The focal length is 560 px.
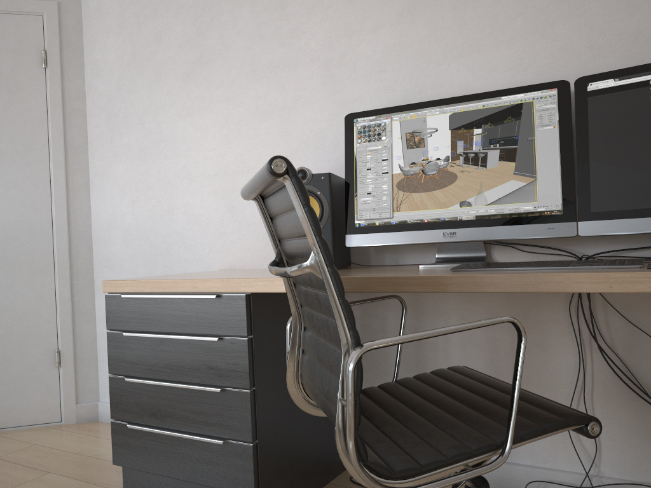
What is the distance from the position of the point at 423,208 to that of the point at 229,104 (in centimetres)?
106

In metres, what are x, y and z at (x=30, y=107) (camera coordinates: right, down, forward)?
(-1.48, -0.68, 2.82)

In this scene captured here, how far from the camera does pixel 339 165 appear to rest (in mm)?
2143

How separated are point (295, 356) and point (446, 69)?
112 centimetres

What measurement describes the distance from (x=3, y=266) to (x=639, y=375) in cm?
276

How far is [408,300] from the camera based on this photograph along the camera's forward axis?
2.01 meters

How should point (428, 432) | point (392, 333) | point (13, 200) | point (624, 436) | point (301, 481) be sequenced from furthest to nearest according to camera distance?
point (13, 200) → point (392, 333) → point (301, 481) → point (624, 436) → point (428, 432)

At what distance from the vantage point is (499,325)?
1852mm

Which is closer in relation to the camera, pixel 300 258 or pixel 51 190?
pixel 300 258

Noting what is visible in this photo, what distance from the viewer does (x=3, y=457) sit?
2390mm

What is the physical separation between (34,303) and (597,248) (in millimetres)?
2539

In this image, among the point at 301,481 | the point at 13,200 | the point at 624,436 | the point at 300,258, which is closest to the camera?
the point at 300,258

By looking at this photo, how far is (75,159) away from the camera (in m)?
2.87

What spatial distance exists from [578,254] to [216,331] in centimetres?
113

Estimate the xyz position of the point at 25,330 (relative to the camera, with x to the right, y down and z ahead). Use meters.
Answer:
(-1.49, 0.43, 2.79)

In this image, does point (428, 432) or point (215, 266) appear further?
point (215, 266)

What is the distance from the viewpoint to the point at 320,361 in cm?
125

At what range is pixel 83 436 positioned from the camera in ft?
8.59

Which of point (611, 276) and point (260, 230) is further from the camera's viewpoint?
point (260, 230)

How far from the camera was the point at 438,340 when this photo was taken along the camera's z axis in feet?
6.42

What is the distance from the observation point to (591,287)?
1.17 metres

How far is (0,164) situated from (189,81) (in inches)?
42.6

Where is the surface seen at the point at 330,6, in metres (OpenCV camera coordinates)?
(0.02, -0.91, 2.15)
